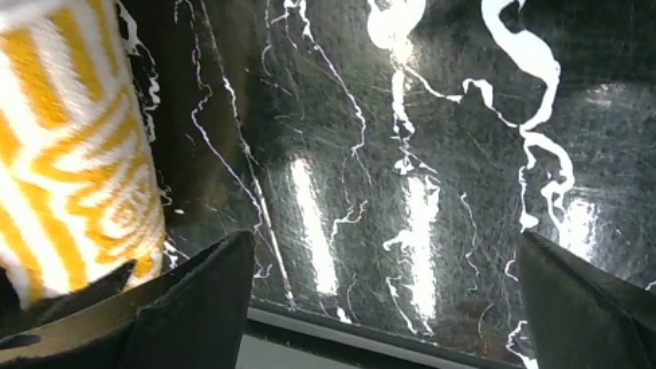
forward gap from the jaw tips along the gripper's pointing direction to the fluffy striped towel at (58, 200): 4 centimetres
